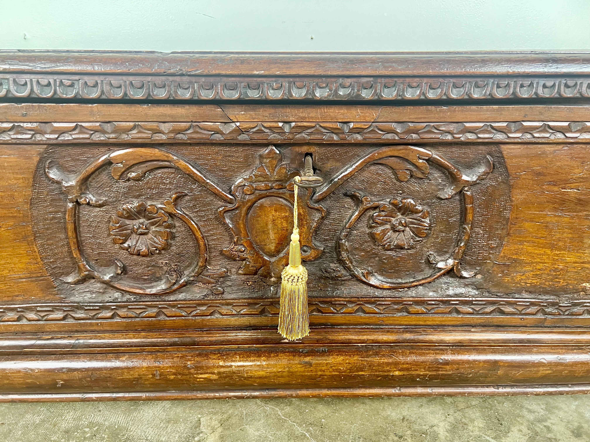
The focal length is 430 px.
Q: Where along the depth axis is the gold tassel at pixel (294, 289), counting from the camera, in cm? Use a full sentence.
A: Relative to the camera, the gold tassel at pixel (294, 289) sits at a depth of 59.5 centimeters.
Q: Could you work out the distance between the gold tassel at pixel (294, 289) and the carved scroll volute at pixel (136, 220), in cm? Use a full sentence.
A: The Euclidean distance from the gold tassel at pixel (294, 289) to the carved scroll volute at pixel (136, 220) measures 24.6 centimeters.
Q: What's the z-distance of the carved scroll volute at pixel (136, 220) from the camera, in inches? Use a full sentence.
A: The depth of the carved scroll volute at pixel (136, 220) is 23.9 inches.
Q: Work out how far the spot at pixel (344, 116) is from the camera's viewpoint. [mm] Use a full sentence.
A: Measured from the camera, the spot at pixel (344, 116) is 561 millimeters away.
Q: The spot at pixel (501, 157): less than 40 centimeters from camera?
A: Nope.
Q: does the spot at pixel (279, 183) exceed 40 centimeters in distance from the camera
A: Yep.
